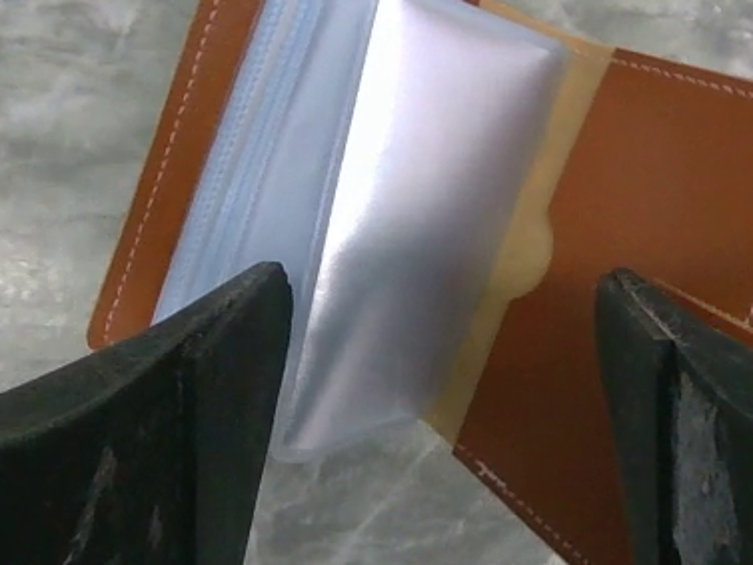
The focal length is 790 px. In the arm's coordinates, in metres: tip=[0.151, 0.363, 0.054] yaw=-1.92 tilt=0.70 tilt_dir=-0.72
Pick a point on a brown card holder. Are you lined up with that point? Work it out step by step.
Brown card holder: at (694, 176)
Where the gripper would land if lowered vertically: (429, 245)
Error right in the image ≈ 0.048 m
Error up in the image ≈ 0.018 m
Image right, in the arm's axes = (cos(yaw), sin(yaw)) = (cos(-1.92), sin(-1.92)) = (-0.342, -0.940)
Image up, in the arm's axes = (-sin(yaw), cos(yaw)) = (0.940, -0.342)
Move = error right · image right + error up · image up = 0.048 · (-0.342, -0.940) + 0.018 · (0.940, -0.342) = (0.001, -0.051) m
New position = tip + move = (0.151, 0.363) + (0.001, -0.051) = (0.152, 0.312) m
Length of the move = √(0.001² + (-0.051)²) = 0.051 m
Lined up (within 0.02 m)? 0.051 ≥ 0.02, so no
